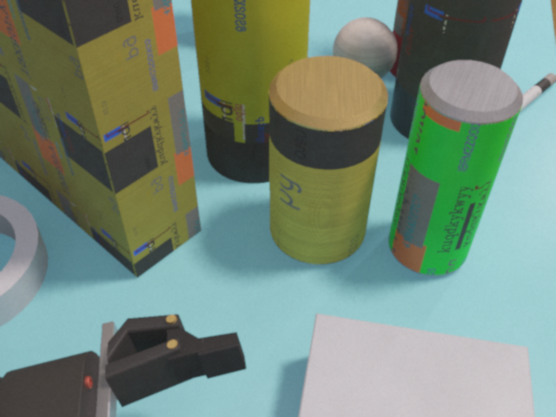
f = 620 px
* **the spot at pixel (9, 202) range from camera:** 41.7 centimetres
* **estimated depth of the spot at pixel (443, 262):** 39.2 centimetres
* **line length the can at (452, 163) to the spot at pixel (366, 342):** 10.5 centimetres
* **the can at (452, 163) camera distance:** 33.2 centimetres
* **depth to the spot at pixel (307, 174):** 35.1 centimetres
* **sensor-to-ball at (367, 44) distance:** 50.9 centimetres
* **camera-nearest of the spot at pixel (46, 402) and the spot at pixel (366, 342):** the spot at pixel (46, 402)
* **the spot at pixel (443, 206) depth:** 35.5 centimetres
